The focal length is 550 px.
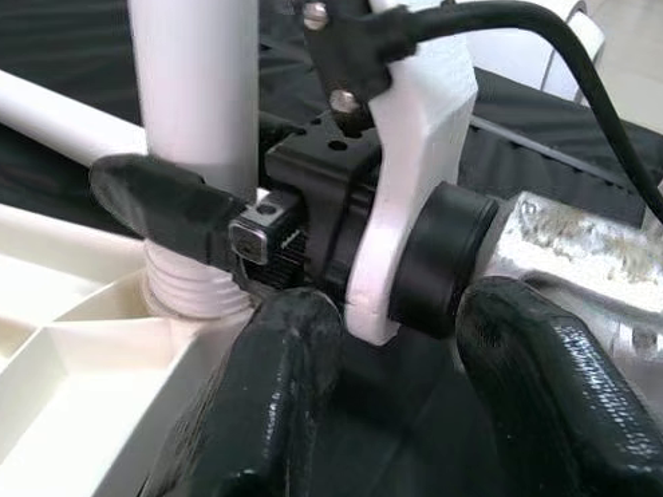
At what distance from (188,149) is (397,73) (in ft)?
0.24

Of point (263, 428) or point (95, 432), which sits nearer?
point (263, 428)

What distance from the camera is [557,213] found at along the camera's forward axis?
14.2 cm

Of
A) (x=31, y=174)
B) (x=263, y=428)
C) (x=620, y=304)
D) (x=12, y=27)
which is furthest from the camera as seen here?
(x=12, y=27)

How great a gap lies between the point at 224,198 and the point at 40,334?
0.10 metres

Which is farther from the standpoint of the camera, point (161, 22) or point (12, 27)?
point (12, 27)

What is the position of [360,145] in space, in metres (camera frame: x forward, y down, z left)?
(0.156, -0.029, -0.009)

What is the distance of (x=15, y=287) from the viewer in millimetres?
244

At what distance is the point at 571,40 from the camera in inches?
5.17

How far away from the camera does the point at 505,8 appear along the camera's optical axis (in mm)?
117

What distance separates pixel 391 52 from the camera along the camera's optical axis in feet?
0.38

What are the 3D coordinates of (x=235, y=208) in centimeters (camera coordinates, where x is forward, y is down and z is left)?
(15.8, -1.1, 2.7)

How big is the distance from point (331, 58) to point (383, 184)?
0.109 feet

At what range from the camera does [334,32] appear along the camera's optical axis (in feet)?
0.39

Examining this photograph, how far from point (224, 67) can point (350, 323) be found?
0.08 meters

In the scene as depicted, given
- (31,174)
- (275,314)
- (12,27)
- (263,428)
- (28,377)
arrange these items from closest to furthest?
(263,428) → (275,314) → (28,377) → (31,174) → (12,27)

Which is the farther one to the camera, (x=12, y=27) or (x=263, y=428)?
(x=12, y=27)

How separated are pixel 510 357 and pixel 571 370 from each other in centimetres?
1.2

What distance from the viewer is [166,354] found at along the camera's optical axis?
215 mm

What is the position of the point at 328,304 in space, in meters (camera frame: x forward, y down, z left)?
(0.098, 0.010, 0.000)

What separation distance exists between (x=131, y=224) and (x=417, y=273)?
0.10 m

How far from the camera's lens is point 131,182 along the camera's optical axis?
0.17 m

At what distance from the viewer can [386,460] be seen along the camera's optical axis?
235mm
